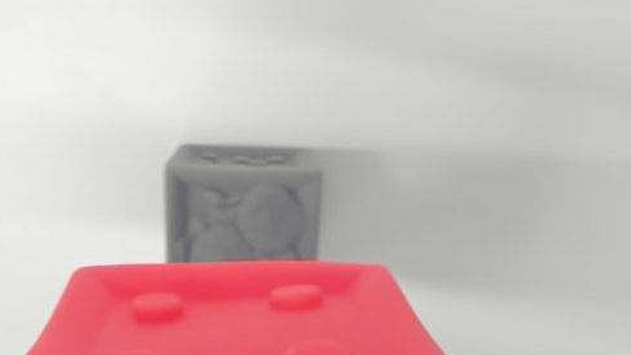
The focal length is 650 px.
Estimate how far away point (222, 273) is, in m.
0.10
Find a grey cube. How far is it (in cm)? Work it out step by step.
Pixel: (242, 203)
Edge pixels: (166, 203), (319, 203)
Apparent size = 319 − 166 = 153 px
Real size ≈ 5.3 cm
Depth = focal length × real size / apparent size = 650 × 5.3 / 153 = 22.5 cm
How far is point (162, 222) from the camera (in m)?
0.28
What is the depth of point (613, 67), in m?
0.26
